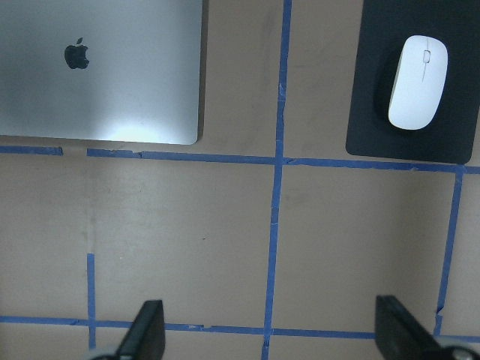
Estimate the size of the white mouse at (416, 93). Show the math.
Actual size ~ 11.0 cm
Edges: (408, 129), (429, 38)
Apparent size = sqrt((429 - 408)**2 + (129 - 38)**2) = 93 px
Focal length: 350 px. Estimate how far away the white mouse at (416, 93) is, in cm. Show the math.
Depth = focal length * actual size / apparent size = 350 * 11.0 / 93 = 41.4 cm
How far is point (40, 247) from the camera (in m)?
0.47
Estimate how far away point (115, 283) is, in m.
0.48
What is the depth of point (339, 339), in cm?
49.2
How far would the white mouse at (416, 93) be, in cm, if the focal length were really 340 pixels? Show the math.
Depth = focal length * actual size / apparent size = 340 * 11.0 / 93 = 40.2 cm
